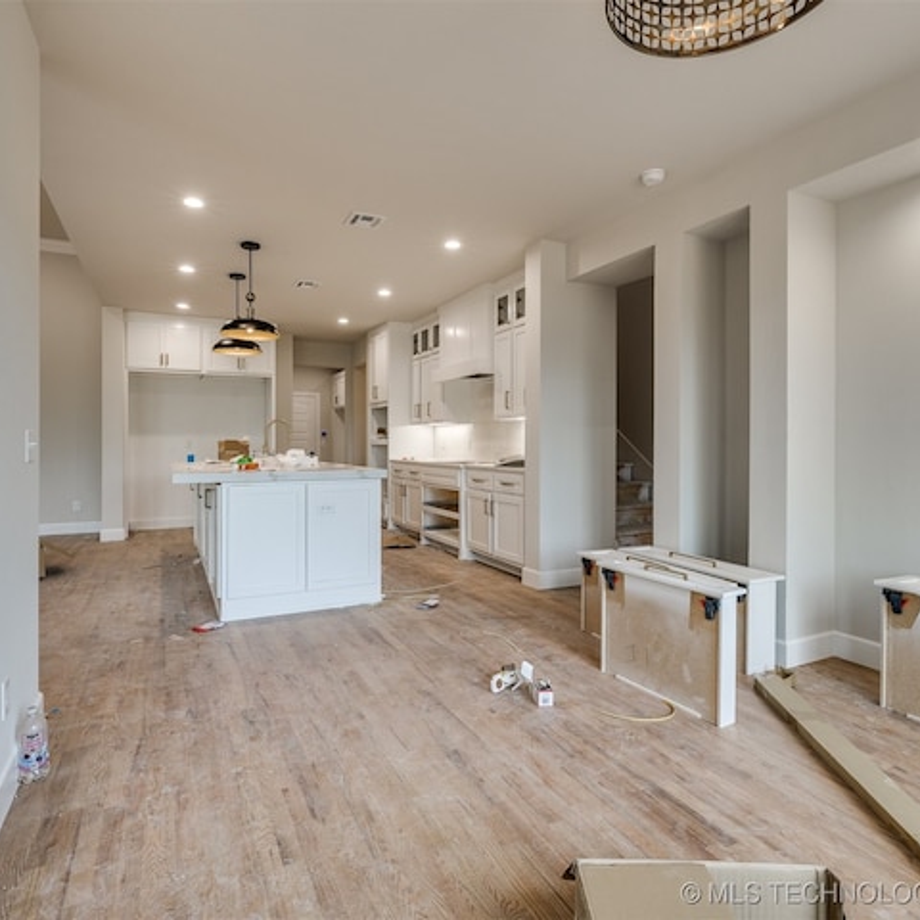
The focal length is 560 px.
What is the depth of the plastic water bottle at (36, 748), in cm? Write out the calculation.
Opposite edges: (30, 705), (36, 780)
Actual span ≈ 25.8 cm
Span in pixels = √((36 - 30)² + (780 - 705)²) = 75 px
Distance = focal length × actual span / span in pixels = 560 × 25.8 / 75 = 192.6 cm
